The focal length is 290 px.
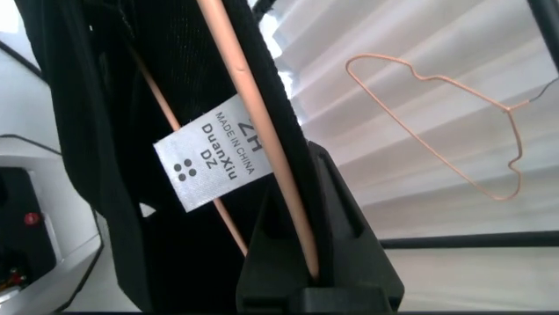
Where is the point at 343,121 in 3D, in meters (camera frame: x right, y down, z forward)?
(0.287, -0.160, 1.276)

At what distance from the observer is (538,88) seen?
0.699 meters

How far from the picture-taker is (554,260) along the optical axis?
0.708 metres

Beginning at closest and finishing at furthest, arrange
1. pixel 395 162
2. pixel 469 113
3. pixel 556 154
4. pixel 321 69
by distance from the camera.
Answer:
pixel 556 154
pixel 469 113
pixel 395 162
pixel 321 69

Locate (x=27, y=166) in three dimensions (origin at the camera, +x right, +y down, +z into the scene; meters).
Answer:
(-0.648, 0.024, 0.710)

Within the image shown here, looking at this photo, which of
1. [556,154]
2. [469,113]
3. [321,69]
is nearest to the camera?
[556,154]

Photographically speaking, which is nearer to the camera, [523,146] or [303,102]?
[523,146]

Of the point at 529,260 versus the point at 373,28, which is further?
the point at 373,28

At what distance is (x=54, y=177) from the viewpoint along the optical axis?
71.9 centimetres

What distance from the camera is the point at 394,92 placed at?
105.6cm

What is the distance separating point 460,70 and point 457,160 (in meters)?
0.275

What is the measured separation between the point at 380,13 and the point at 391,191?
2.196ft

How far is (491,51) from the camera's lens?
786 millimetres

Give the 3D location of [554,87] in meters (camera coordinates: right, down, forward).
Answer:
(0.659, -0.168, 0.673)

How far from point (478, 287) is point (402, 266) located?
25.1 cm

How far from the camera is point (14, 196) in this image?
2.258 ft

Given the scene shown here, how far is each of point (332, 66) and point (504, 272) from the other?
970 mm

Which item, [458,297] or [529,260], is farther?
[458,297]

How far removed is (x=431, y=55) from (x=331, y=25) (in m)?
0.483

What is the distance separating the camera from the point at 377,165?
3.745ft

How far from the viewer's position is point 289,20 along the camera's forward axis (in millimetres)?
1453

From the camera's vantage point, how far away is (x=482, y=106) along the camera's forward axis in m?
0.815

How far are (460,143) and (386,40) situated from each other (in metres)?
0.458
